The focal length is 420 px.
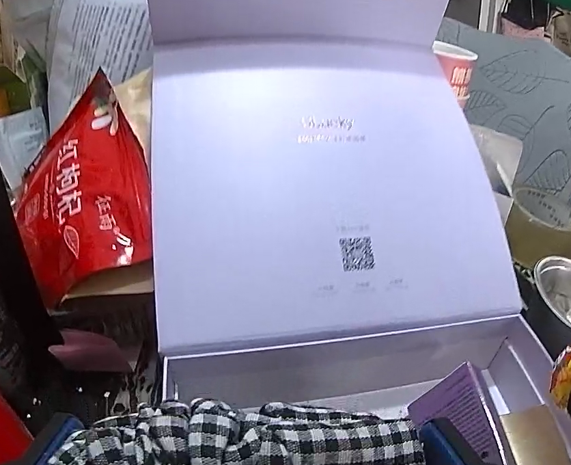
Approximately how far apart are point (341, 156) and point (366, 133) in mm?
28

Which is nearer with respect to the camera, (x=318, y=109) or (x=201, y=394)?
(x=201, y=394)

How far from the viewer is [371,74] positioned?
0.947ft

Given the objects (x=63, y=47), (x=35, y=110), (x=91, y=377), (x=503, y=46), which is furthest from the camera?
(x=503, y=46)

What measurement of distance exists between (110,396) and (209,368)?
0.088 meters

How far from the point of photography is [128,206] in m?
0.230

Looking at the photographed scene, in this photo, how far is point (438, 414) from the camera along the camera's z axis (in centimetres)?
20.9

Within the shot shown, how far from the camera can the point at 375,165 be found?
0.256 meters

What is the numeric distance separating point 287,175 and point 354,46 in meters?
0.135

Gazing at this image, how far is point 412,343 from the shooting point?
9.00 inches

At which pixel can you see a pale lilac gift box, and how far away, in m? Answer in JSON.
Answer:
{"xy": [509, 344], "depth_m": 0.242}

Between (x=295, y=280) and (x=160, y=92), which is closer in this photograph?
(x=295, y=280)

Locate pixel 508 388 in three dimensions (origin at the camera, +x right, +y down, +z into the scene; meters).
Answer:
(0.153, 0.097, 0.240)

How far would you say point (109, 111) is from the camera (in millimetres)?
257

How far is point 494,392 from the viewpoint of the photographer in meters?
0.249

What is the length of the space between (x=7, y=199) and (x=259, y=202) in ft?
0.458

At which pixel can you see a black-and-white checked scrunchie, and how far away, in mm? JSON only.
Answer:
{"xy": [236, 454], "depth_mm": 77}

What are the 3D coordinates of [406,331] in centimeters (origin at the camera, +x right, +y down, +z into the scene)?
(6.8, 5.3, 22.2)

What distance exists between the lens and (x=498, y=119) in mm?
608
